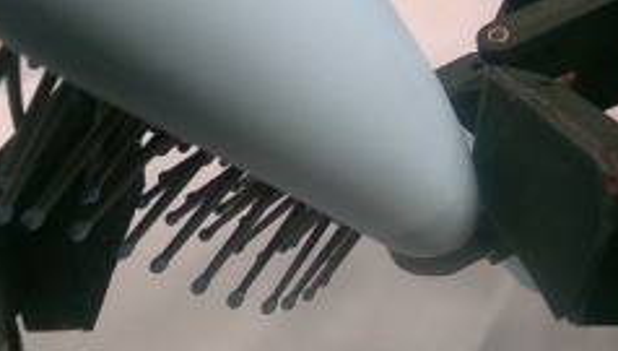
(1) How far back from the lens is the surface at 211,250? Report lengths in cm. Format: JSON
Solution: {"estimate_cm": 20.6}
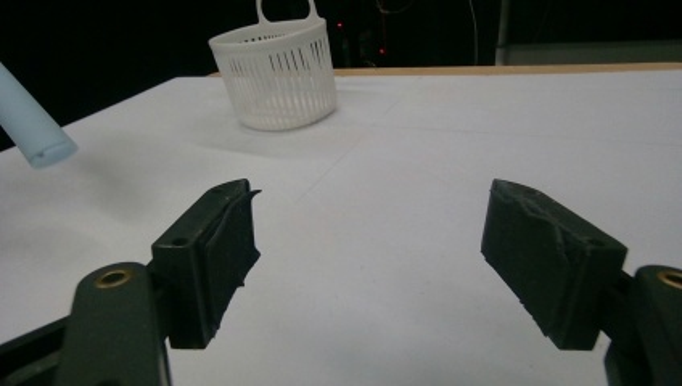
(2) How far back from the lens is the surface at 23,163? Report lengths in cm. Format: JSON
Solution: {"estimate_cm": 43.2}
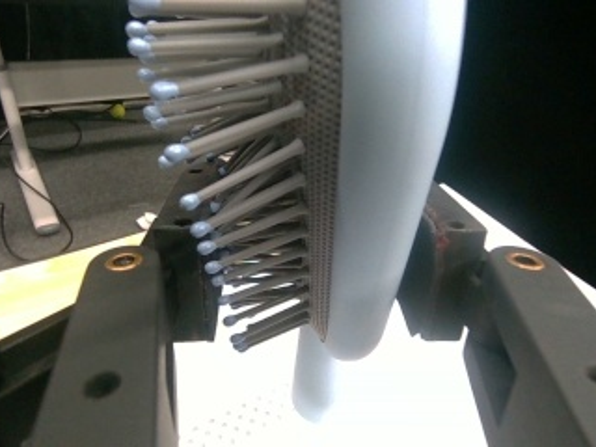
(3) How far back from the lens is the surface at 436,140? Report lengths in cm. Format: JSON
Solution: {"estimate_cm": 6.5}
